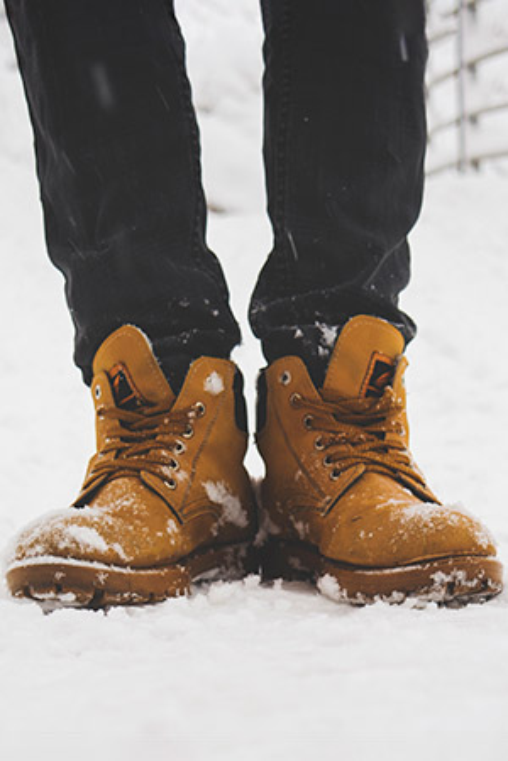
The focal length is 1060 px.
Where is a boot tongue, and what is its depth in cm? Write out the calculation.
Position in the image: (363, 359)
Endpoints: (337, 396), (388, 323)
Apparent span = √((388 − 337)² + (396 − 323)²) = 89 px
Real span ≈ 7.0 cm
Distance = focal length × real span / apparent span = 1060 × 7.0 / 89 = 83.4 cm
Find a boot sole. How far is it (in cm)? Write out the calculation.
Position in the image: (124, 580)
Endpoints: (9, 587), (258, 567)
Apparent span = √((258 − 9)² + (587 − 567)²) = 250 px
Real span ≈ 17.2 cm
Distance = focal length × real span / apparent span = 1060 × 17.2 / 250 = 72.9 cm
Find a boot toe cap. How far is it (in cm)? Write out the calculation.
Position in the image: (410, 535)
Endpoints: (332, 540), (488, 531)
Apparent span = √((488 − 332)² + (540 − 531)²) = 156 px
Real span ≈ 10.9 cm
Distance = focal length × real span / apparent span = 1060 × 10.9 / 156 = 74.1 cm
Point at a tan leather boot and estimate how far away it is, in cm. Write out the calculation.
Position in the image: (359, 482)
Endpoints: (295, 357), (414, 594)
Apparent span = √((414 − 295)² + (594 − 357)²) = 265 px
Real span ≈ 20.4 cm
Distance = focal length × real span / apparent span = 1060 × 20.4 / 265 = 81.6 cm
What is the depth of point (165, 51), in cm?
84.3
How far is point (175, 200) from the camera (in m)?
0.850
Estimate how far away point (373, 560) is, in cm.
74.4
